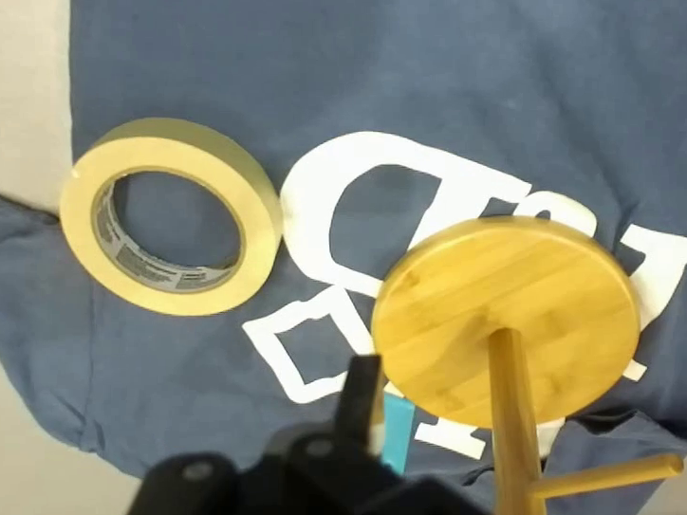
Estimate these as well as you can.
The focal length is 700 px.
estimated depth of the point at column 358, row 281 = 42 cm.
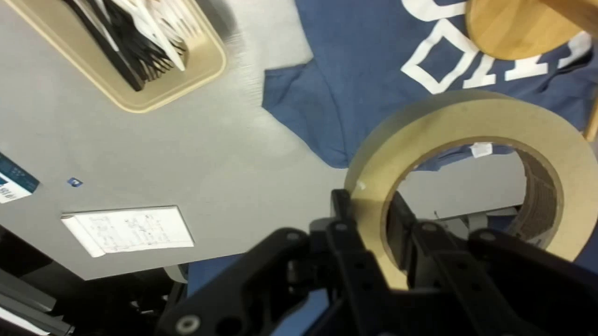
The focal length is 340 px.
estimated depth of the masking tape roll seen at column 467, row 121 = 14 cm.
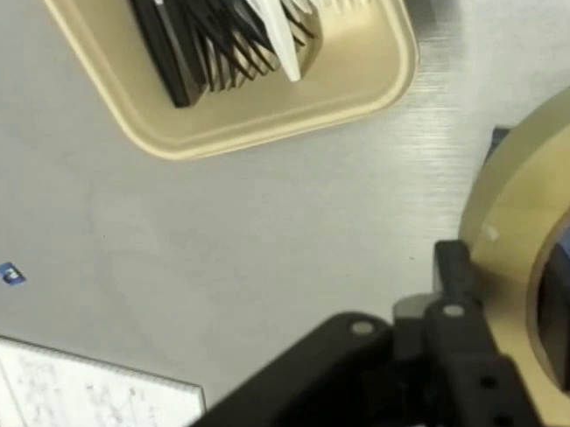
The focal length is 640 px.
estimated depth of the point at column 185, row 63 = 32 cm.
